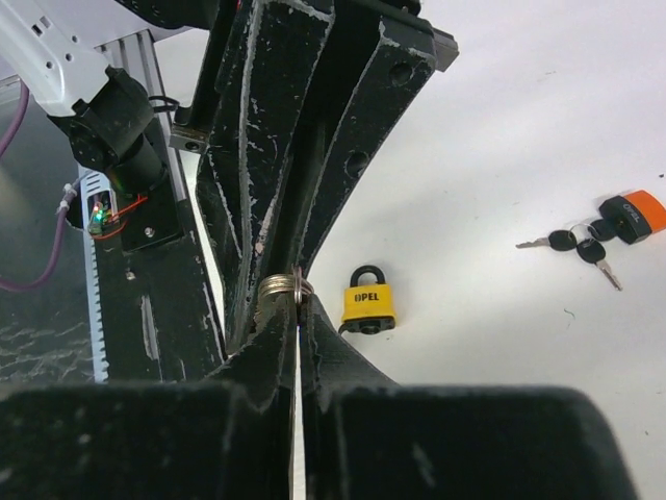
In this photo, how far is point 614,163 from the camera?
19.20 inches

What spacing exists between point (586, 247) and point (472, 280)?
111 millimetres

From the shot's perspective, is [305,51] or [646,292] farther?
[646,292]

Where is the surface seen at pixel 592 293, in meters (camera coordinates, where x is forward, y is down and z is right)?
(0.422, 0.039, 0.235)

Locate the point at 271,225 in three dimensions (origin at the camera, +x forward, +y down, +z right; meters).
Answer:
(0.154, -0.008, -0.021)

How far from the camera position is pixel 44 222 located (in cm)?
52.4

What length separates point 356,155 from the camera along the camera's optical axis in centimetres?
15.6

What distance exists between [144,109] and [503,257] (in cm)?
38.7

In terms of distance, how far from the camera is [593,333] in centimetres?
40.5

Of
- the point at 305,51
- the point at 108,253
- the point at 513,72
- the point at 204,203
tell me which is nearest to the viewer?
the point at 305,51

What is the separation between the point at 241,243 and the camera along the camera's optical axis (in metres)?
0.169

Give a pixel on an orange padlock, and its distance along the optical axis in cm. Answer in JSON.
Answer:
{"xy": [640, 214], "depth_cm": 42.9}

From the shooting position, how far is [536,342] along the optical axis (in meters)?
0.405

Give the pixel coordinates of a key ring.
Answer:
[281,285]

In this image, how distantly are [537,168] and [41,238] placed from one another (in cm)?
57.1

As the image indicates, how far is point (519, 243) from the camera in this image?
453 millimetres

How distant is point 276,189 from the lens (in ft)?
0.496

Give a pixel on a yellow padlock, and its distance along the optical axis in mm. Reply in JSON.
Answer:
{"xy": [368, 303], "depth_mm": 408}

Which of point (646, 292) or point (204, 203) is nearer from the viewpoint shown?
point (204, 203)

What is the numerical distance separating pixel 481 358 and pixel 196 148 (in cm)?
31.5
